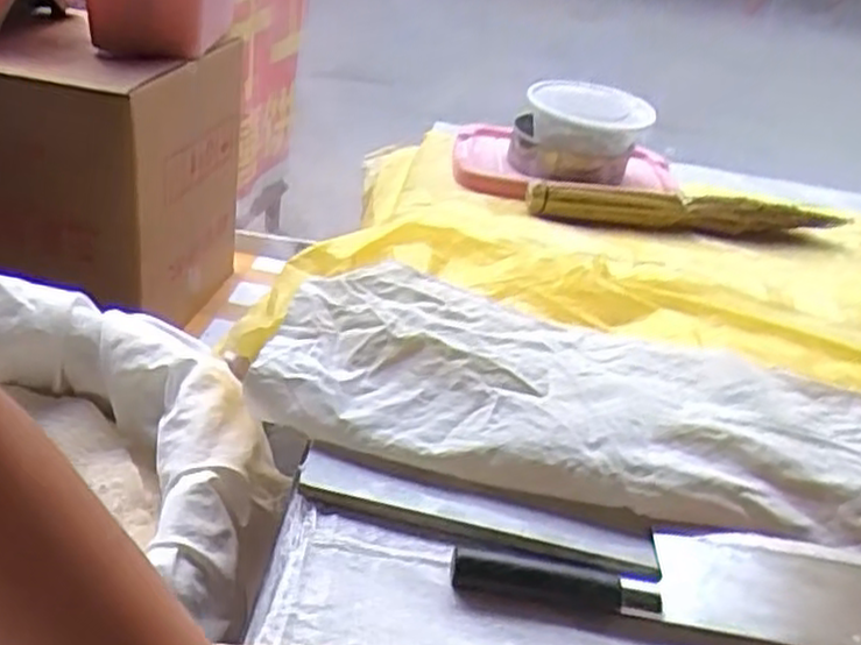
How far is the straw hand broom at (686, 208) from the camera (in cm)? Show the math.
Edges: (524, 197), (848, 222)
Physical size ≈ 36.2 cm
Apparent size = sqrt((848 - 524)^2 + (222 - 197)^2) = 325 px
Focal length ≈ 860 px
Depth = focal length * physical size / apparent size = 860 * 36.2 / 325 = 95.8 cm
